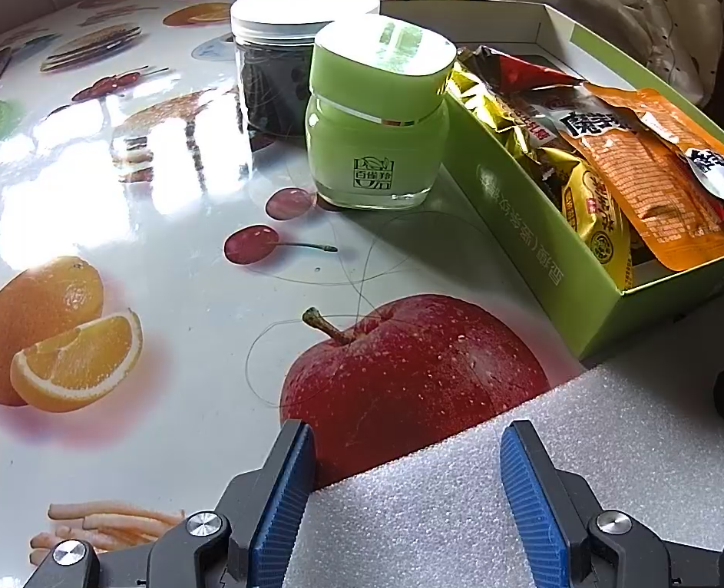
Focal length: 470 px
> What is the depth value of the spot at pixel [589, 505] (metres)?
Depth: 0.077m.
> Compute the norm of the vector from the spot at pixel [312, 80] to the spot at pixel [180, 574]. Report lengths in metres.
Straight line: 0.148m.
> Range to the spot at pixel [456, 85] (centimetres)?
It's roughly 18.5cm from the lens.
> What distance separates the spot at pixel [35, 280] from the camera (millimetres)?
It's roughly 158mm from the lens.
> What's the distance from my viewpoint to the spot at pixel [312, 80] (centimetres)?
Around 15.1cm.
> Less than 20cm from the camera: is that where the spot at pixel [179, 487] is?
Yes.
